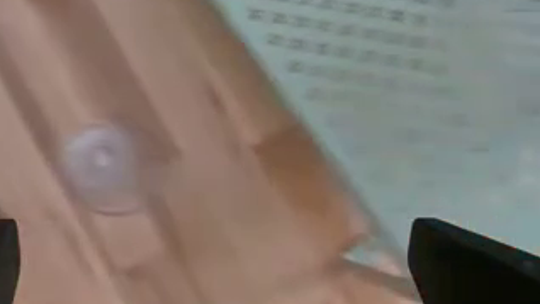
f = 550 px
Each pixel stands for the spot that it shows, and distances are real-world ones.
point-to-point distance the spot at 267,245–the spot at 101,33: 20 centimetres
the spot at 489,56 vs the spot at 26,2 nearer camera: the spot at 489,56
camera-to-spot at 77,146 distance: 38 centimetres
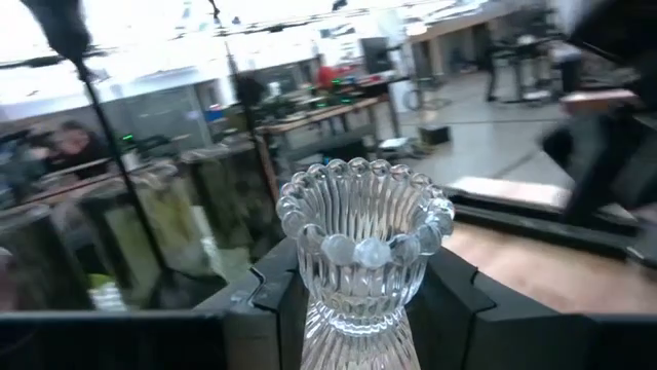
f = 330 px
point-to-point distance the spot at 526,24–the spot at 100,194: 521 centimetres
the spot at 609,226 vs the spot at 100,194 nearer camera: the spot at 100,194
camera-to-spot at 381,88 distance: 383 centimetres
